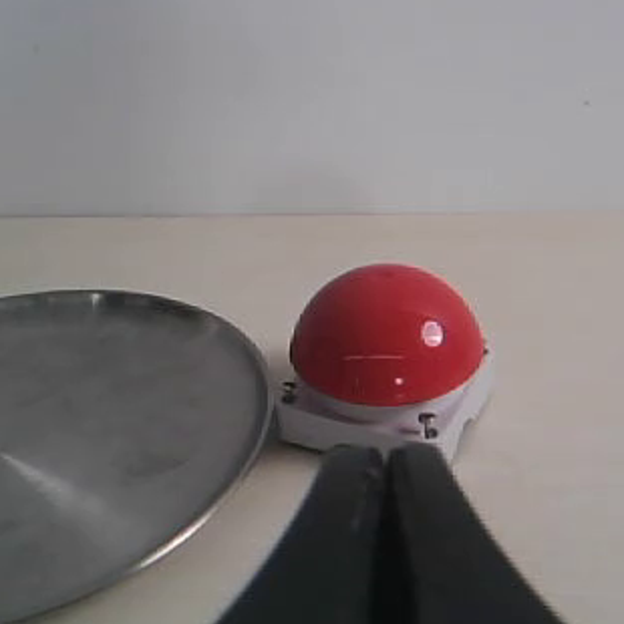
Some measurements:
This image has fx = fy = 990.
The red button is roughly 8.9 cm across.
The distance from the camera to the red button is 45.0 cm.
